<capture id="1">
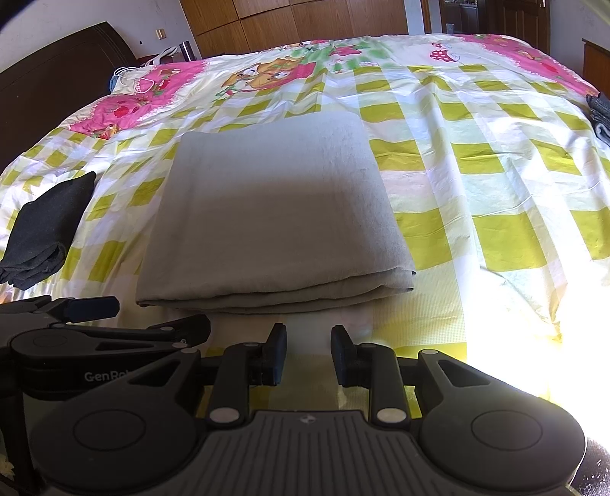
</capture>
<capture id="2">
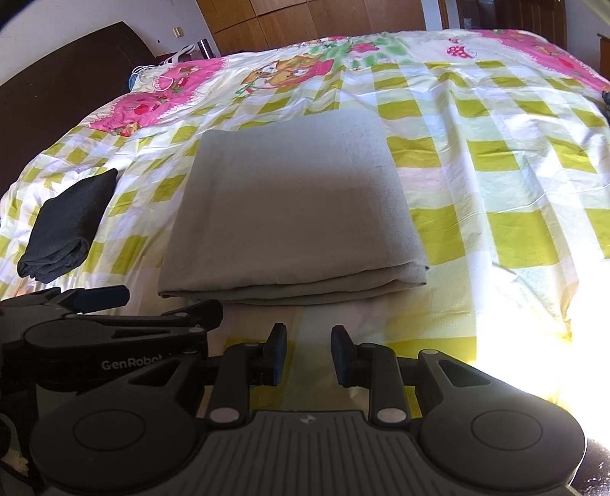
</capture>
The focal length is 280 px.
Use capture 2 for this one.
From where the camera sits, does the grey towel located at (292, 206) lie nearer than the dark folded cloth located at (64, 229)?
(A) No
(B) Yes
B

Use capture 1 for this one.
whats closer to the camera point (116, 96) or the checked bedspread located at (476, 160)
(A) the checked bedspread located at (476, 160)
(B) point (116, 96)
A

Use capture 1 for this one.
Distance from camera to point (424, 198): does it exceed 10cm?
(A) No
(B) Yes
B

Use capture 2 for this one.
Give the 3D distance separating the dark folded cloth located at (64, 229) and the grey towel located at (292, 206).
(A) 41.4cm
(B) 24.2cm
A

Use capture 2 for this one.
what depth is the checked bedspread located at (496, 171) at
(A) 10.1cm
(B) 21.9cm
B

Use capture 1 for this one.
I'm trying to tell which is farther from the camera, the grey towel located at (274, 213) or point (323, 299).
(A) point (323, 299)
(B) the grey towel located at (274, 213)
B

